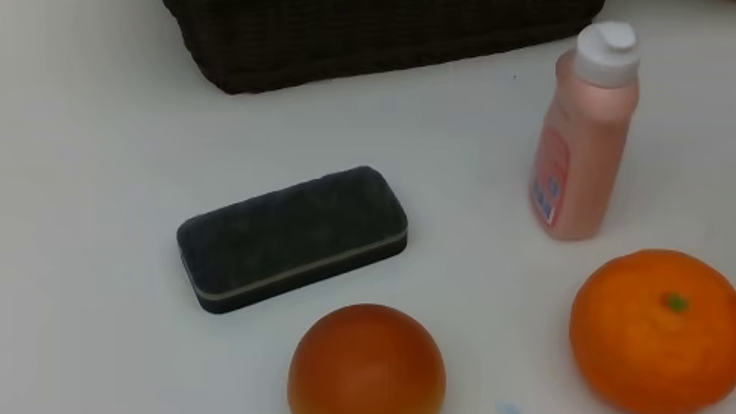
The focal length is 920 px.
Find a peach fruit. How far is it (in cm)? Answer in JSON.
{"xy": [364, 379], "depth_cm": 33.8}
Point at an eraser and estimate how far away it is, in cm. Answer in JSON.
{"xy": [292, 237], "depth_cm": 41.9}
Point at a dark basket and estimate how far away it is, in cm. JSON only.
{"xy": [380, 8], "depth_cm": 47.2}
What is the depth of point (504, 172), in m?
0.474
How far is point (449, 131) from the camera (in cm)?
49.3
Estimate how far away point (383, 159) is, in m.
0.479
